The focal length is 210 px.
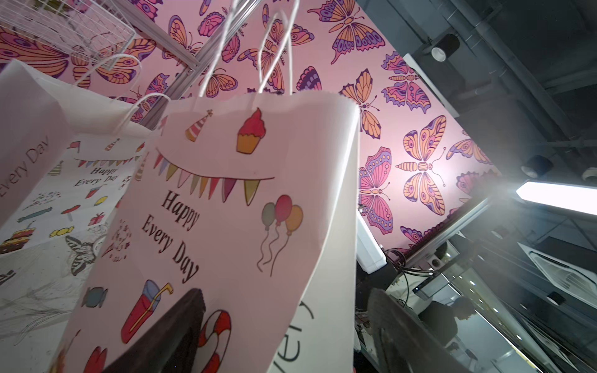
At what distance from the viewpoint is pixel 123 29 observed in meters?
0.506

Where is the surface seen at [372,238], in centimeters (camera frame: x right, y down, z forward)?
(17.2, 10.8, 43.2)

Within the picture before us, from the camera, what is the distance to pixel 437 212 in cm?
73.2

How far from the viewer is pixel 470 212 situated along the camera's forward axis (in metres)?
0.688

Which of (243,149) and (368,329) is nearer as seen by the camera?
(243,149)

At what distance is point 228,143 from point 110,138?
339mm

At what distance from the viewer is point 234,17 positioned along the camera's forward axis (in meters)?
0.707

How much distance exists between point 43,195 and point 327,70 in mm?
748

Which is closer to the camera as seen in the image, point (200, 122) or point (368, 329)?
point (200, 122)

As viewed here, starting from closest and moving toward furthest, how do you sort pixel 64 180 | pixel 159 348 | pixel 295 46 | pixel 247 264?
pixel 159 348 → pixel 247 264 → pixel 64 180 → pixel 295 46

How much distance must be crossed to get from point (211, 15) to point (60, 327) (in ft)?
2.598

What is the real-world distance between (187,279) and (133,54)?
0.700 meters

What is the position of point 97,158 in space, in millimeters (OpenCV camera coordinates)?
(-324, -38, 355)

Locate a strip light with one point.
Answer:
[555, 196]

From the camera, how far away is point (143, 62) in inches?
23.97

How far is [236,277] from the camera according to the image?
9.5 centimetres

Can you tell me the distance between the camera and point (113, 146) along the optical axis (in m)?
0.365

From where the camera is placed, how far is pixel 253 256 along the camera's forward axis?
0.313 ft
